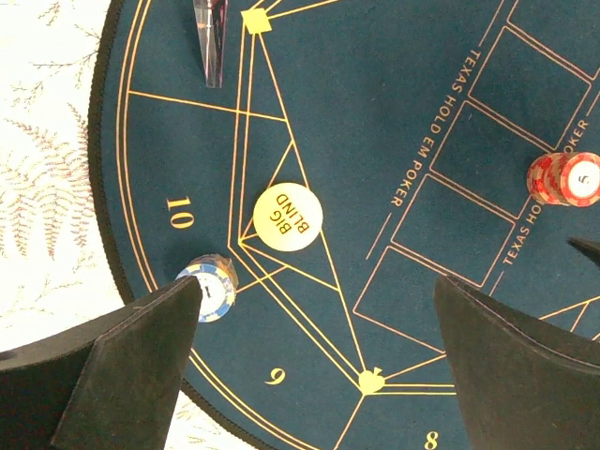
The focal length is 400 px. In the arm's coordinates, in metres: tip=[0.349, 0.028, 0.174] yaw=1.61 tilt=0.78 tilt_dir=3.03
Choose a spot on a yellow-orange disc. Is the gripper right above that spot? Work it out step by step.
Yellow-orange disc: pixel (289, 211)
Where the gripper would land: (293, 234)
Gap right in the image ≈ -0.003 m
Gap up in the image ≈ 0.017 m
Image right, in the arm's axes = (cos(yaw), sin(yaw)) = (cos(1.61), sin(1.61)) = (-0.039, 0.999)
Image up, in the arm's axes = (-sin(yaw), cos(yaw)) = (-0.999, -0.039)
Move = gap right * image right + gap up * image up = -0.003 * (-0.039, 0.999) + 0.017 * (-0.999, -0.039) = (-0.017, -0.004) m
New position = tip + move = (0.349, 0.028) + (-0.017, -0.004) = (0.332, 0.024) m
Distance to move = sqrt((-0.017)^2 + (-0.004)^2) = 0.017 m
Lined up (within 0.02 m)? 0.017 < 0.02, so yes
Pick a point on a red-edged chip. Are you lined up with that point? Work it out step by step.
Red-edged chip: pixel (584, 180)
Where the gripper would land: (293, 234)
Gap right in the image ≈ 0.214 m
Gap up in the image ≈ 0.041 m
Image right, in the arm's axes = (cos(yaw), sin(yaw)) = (cos(1.61), sin(1.61)) = (-0.039, 0.999)
Image up, in the arm's axes = (-sin(yaw), cos(yaw)) = (-0.999, -0.039)
Move = gap right * image right + gap up * image up = 0.214 * (-0.039, 0.999) + 0.041 * (-0.999, -0.039) = (-0.049, 0.212) m
New position = tip + move = (0.349, 0.028) + (-0.049, 0.212) = (0.300, 0.240) m
Distance to move = sqrt((-0.049)^2 + 0.212^2) = 0.218 m
Lined up (within 0.02 m)? 0.218 >= 0.02, so no
